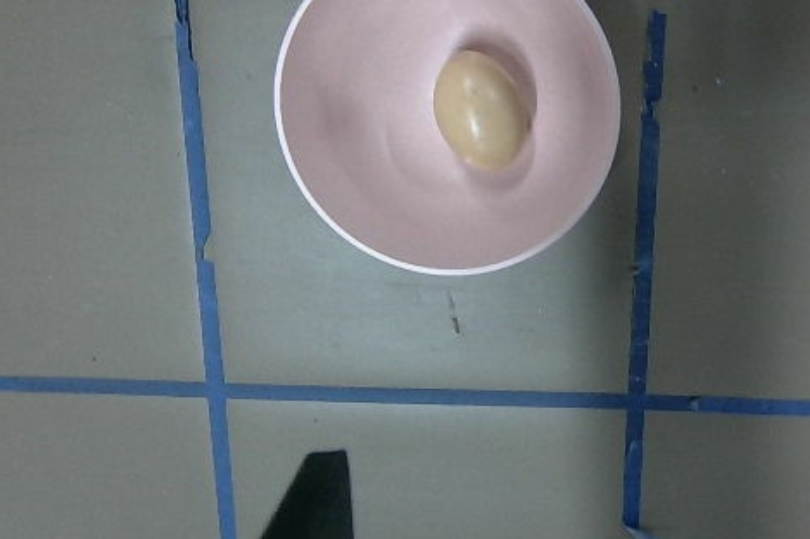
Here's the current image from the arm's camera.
Question: If I'm the end effector, what's the offset to the egg from my fingertips?
Answer: 33 millimetres to the left; 66 millimetres up; 180 millimetres forward.

